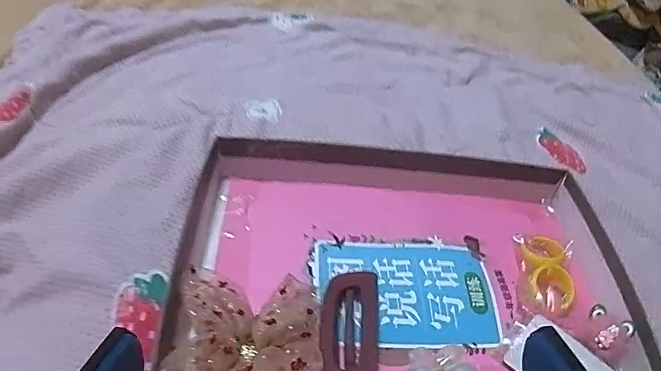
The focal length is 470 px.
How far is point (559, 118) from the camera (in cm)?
50.7
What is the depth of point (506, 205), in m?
0.388
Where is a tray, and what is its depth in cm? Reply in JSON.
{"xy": [509, 216], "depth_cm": 37.8}
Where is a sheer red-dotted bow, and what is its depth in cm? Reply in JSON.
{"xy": [244, 350], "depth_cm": 23.3}
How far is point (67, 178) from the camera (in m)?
0.319
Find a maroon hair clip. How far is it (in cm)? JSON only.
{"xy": [348, 353], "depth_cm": 24.4}
